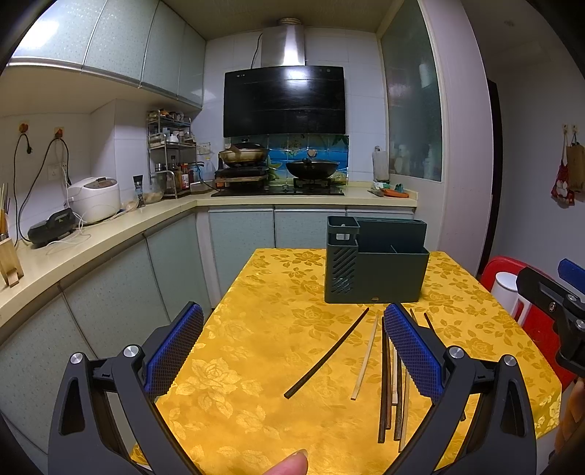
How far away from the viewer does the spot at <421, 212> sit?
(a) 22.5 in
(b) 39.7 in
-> (b) 39.7 in
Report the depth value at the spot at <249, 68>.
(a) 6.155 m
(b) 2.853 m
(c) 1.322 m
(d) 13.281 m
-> (c) 1.322 m
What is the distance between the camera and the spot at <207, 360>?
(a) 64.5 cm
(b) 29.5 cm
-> (b) 29.5 cm
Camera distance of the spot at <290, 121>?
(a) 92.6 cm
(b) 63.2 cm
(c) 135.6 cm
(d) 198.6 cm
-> (c) 135.6 cm
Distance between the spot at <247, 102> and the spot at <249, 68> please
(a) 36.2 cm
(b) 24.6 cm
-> (a) 36.2 cm
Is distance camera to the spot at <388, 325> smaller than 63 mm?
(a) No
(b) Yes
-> (a) No
